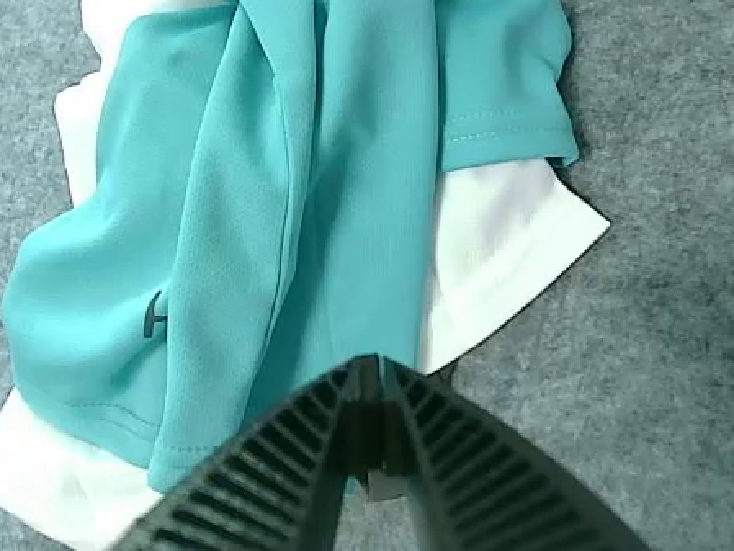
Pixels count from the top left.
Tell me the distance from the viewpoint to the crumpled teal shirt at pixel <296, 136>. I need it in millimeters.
around 223 millimeters
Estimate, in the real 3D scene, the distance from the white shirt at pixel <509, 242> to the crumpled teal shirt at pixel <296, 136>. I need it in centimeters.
around 8.1 centimeters
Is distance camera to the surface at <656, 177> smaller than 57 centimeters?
yes
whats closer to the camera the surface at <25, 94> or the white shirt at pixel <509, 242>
the white shirt at pixel <509, 242>
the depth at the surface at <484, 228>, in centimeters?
around 24.9 centimeters
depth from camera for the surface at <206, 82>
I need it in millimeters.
around 238 millimeters
